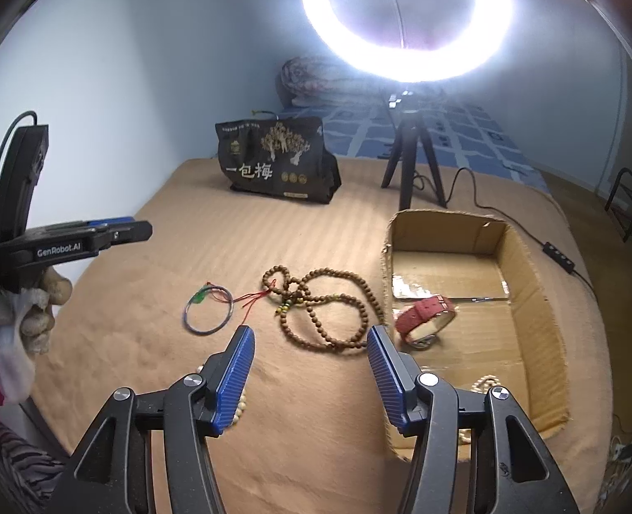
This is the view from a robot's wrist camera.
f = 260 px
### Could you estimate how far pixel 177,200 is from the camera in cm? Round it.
52 cm

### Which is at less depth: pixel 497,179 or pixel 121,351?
pixel 121,351

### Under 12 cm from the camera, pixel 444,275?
nope

